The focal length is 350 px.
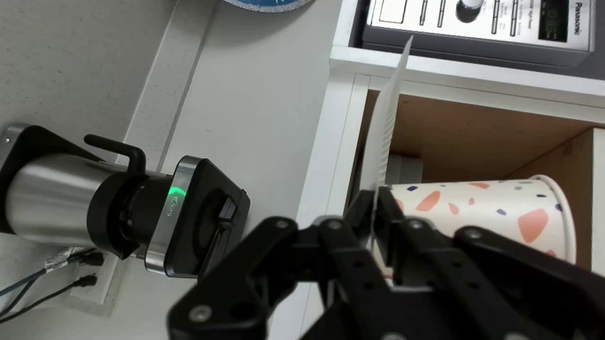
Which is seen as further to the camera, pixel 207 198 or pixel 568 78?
pixel 207 198

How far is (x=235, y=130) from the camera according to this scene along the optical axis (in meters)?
0.804

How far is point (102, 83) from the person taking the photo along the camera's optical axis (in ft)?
2.333

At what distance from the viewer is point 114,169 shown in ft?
1.867

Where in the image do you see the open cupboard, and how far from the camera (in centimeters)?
(463, 127), 45.2 centimeters

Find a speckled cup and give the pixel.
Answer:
(496, 207)

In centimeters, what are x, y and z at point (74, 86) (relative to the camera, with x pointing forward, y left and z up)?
(64.7, 42.9, 15.9)

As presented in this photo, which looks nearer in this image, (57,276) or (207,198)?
(207,198)

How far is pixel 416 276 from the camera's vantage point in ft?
0.376

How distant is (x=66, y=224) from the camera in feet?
1.699

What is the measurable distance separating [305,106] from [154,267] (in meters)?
0.489

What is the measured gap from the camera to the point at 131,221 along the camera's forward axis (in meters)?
0.507

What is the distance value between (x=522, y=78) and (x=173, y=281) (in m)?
0.692

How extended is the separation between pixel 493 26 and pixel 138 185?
1.736 ft

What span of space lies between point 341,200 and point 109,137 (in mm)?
611

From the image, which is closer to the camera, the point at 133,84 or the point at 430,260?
the point at 430,260

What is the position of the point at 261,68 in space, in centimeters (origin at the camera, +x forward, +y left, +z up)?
(84.0, 10.5, 24.9)

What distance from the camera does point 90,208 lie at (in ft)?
1.652

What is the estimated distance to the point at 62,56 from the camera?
612mm
